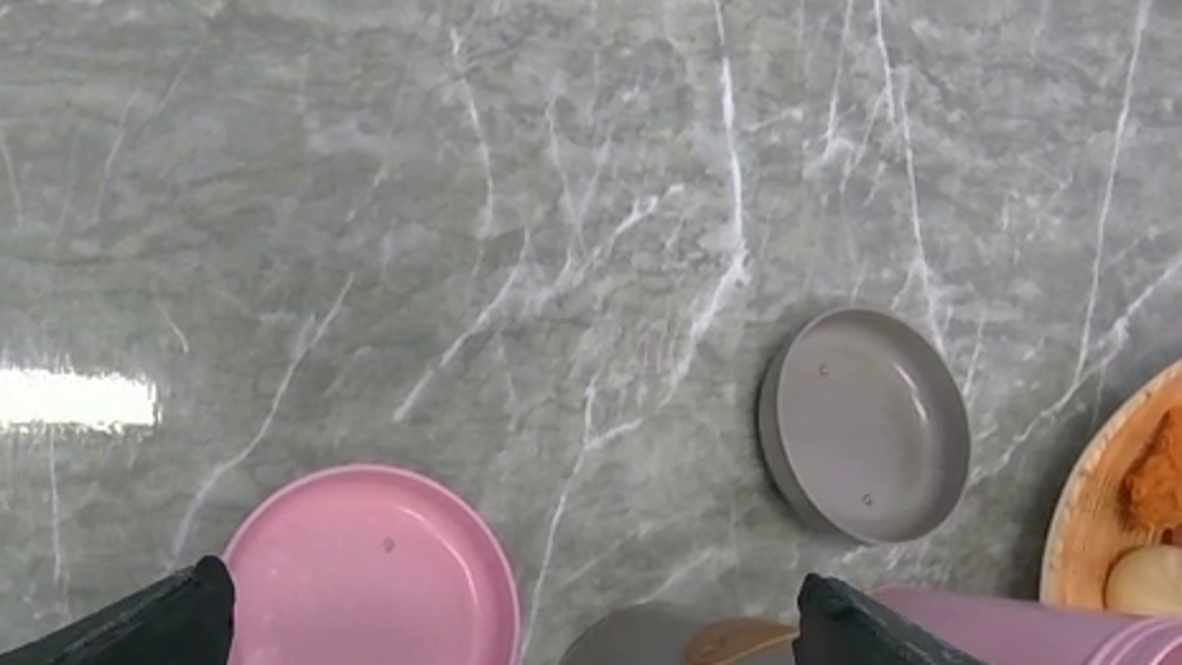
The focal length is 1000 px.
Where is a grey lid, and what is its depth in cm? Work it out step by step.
Position in the image: (862, 416)
Opposite edges: (864, 309), (864, 541)
Span in the image = 541 - 309 = 232 px
Physical span ≈ 10.9 cm
Distance from the camera = focal length * physical span / span in the image = 1000 * 10.9 / 232 = 47.0 cm
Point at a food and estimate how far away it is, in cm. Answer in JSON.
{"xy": [1167, 487], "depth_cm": 52.9}
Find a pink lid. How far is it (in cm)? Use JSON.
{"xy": [375, 653], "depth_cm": 37.3}
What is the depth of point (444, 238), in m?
0.397
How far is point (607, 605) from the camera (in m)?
0.428
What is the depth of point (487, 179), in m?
0.405
